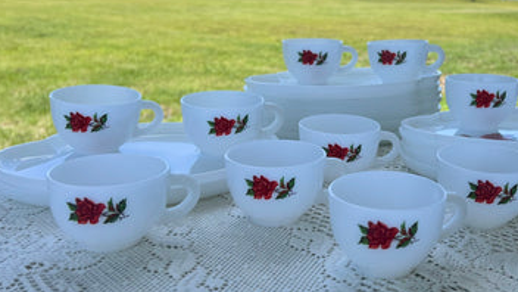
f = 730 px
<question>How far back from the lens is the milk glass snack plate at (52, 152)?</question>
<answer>69.2 cm</answer>
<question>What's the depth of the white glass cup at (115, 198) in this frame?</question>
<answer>56.4 cm</answer>
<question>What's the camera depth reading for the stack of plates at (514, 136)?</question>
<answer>71.5 cm</answer>
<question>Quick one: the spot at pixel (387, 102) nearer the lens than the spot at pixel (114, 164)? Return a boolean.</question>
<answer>false</answer>
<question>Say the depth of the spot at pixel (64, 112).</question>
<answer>64.8 cm</answer>
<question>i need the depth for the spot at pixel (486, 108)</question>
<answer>69.7 cm</answer>
